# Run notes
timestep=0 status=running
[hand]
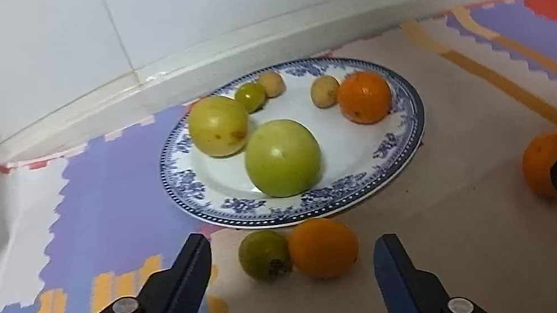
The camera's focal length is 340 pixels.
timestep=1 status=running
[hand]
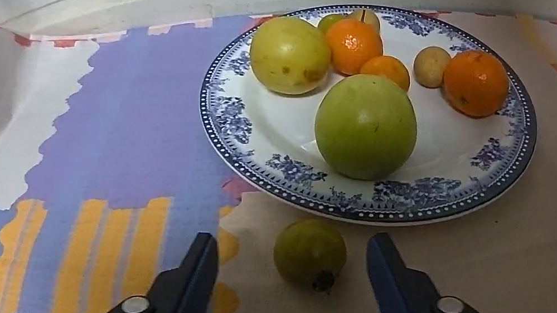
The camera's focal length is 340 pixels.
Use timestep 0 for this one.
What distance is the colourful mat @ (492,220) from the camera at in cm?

17.3 cm.

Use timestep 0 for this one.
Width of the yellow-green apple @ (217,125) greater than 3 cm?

Yes.

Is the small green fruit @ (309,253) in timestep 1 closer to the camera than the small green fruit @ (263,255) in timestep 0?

Yes.

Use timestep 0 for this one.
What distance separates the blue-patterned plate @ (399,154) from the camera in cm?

21.6 cm.

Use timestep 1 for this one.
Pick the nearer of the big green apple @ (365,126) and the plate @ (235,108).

The big green apple.

